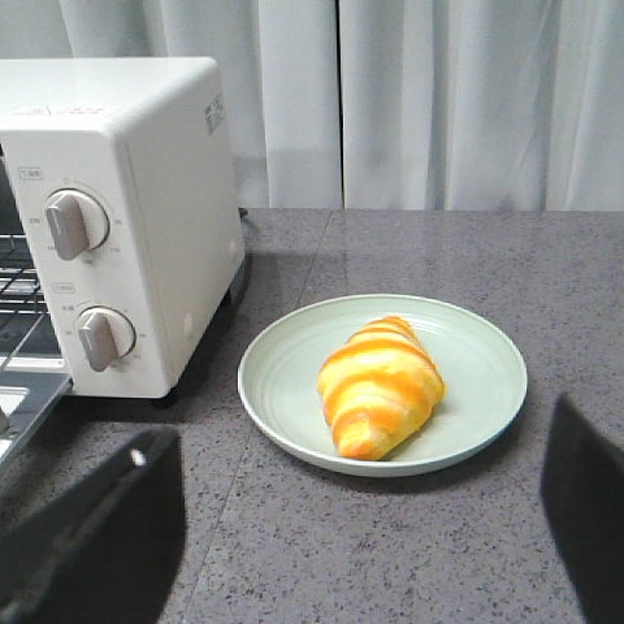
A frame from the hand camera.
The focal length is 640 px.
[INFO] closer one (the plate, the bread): The bread
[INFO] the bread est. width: 8 cm
